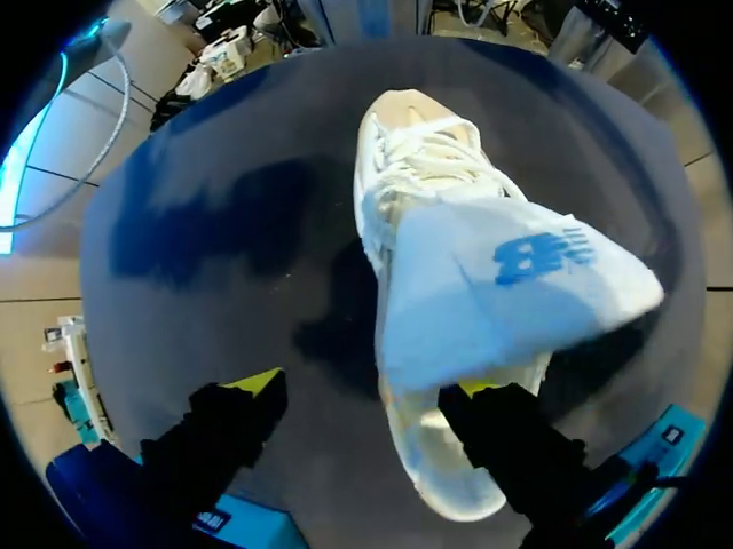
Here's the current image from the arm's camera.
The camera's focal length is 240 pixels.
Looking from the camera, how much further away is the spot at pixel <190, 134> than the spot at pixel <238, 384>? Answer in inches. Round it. Looks like 6 inches.
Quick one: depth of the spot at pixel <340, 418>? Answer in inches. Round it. I'd estimate 8 inches.
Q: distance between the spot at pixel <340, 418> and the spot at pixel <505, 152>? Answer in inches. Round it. I'd say 12 inches.
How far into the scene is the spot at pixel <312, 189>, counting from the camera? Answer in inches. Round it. 8 inches, roughly.
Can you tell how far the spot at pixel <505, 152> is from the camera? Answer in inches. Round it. Depth: 7 inches.
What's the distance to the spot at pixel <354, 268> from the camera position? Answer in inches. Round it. I'd say 8 inches.
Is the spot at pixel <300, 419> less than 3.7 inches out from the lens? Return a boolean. false
